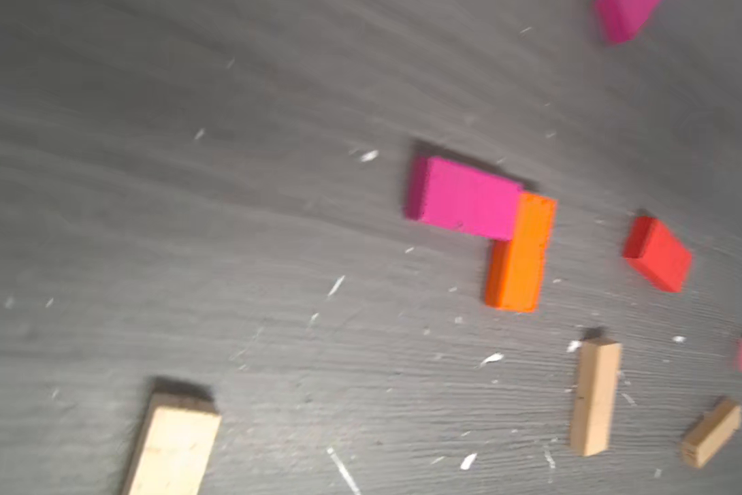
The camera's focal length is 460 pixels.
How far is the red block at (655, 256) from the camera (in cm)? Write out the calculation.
True size ≈ 3.6 cm
Edges: (641, 273), (674, 236)
Apparent size = √((674 - 641)² + (273 - 236)²) = 50 px
Depth = focal length × true size / apparent size = 460 × 3.6 / 50 = 33.1 cm
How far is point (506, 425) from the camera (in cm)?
28.8
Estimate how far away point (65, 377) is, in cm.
16.3
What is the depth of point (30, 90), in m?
0.15
